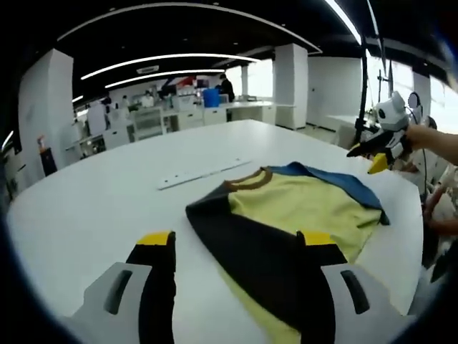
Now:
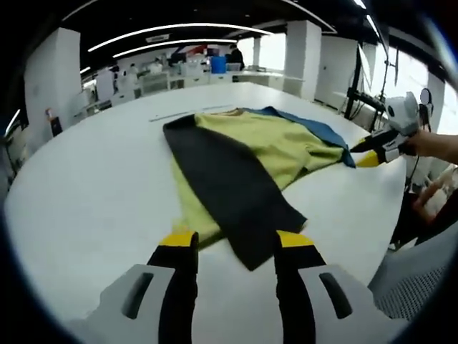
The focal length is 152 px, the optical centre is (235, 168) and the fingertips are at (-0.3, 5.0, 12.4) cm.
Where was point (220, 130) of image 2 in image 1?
[264, 219]
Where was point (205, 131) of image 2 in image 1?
[248, 224]
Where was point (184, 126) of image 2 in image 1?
[214, 213]
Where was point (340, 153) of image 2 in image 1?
[379, 216]
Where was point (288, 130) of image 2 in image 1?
[330, 198]
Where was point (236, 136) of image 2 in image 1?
[282, 223]
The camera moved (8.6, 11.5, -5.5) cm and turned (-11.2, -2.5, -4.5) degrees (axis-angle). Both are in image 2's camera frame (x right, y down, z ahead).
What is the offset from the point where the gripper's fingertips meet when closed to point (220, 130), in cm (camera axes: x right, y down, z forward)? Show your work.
In image 1: (264, 219)
Lens distortion: small
With the camera's turn undone = (264, 219) rotated by (11.2, 2.5, 4.5) degrees = (267, 190)
Disparity in y = 190 - 130 = 60 px
Pixels from centre = 190 - 168 = 22 px
Depth = (focal length · move down - pixels from centre · move ahead) / disparity = (152 · 11.5 - 22 · (-5.5)) / 60 = (1748 - (-121)) / 60 = 1869 / 60 = 31.1 cm
Right of the camera = (x - centre x) · depth / focal length = (220 - 235) · 31.1 / 152 = -3.1 cm
Down from the camera = (y - centre y) · depth / focal length = (130 - 168) · 31.1 / 152 = -7.8 cm
Offset = (right, down, depth) - fingertips = (-3.1, -7.8, 31.1) - (-0.3, 5.0, 12.4) = (-2.8, -12.8, 18.7) cm
Between the fingers? no
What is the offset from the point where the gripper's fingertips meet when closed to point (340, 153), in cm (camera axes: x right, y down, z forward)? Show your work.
In image 1: (379, 216)
Lens distortion: too large to triangulate
Depth ≈ 25.1 cm
Right of the camera ≈ 20.9 cm
Down from the camera ≈ -3.0 cm
Offset = (right, down, depth) - fingertips = (20.9, -3.0, 25.1) - (-0.3, 5.0, 12.4) = (21.2, -8.0, 12.7) cm
Between the fingers? no
